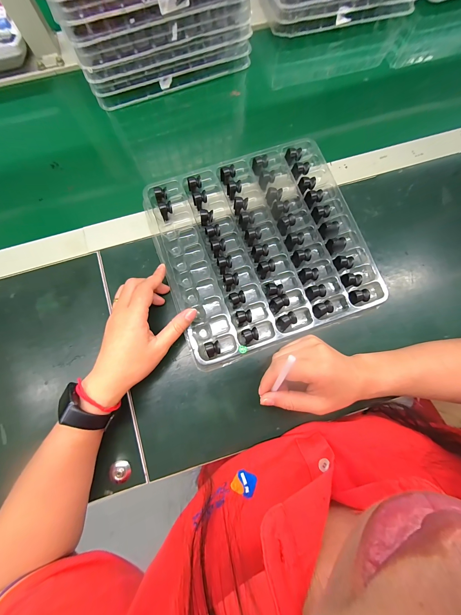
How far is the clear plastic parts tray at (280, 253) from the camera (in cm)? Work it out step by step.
Opposite edges: (169, 285), (352, 214)
Actual span ~ 26.2 cm
Apparent span = sqrt((352 - 169)**2 + (285 - 214)**2) = 196 px
Focal length ~ 240 px
Depth = focal length * actual span / apparent span = 240 * 26.2 / 196 = 32.1 cm
